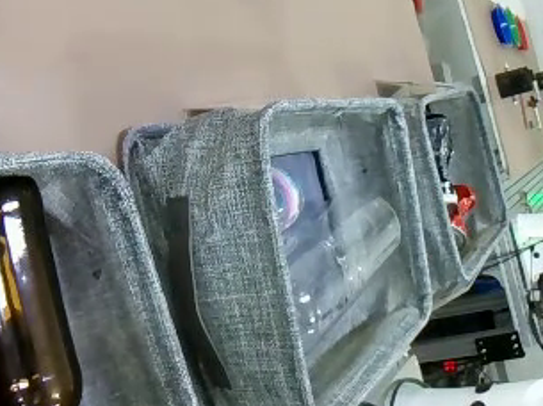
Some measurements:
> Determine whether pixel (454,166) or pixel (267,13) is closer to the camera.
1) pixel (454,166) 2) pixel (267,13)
2)
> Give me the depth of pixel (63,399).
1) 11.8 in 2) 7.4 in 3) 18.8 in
1)
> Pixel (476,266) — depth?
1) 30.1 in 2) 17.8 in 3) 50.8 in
1)
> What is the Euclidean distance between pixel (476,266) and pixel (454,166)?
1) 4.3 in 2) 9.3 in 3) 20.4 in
2)
